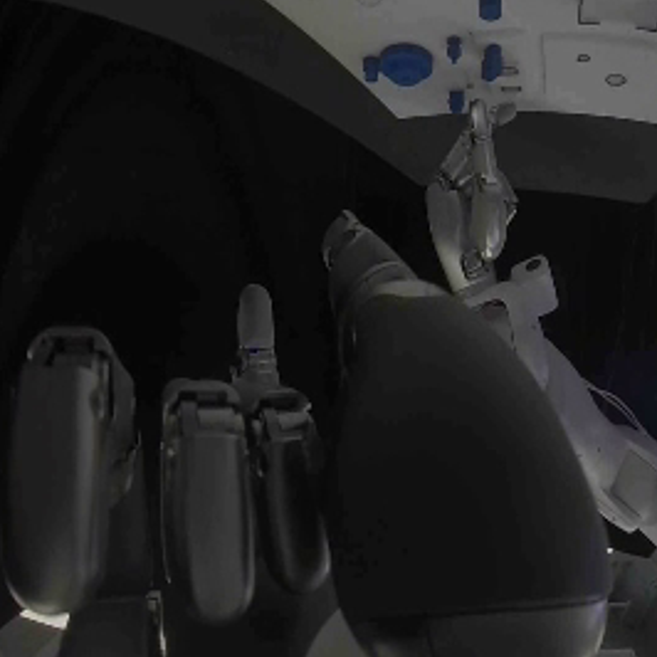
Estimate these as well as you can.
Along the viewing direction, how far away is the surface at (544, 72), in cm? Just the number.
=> 27.8
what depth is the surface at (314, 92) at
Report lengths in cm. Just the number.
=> 44.1
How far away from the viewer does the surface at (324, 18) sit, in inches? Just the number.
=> 10.9
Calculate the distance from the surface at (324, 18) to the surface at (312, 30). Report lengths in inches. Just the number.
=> 1.0
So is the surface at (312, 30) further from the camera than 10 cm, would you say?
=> yes
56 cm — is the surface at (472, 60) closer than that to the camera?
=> yes
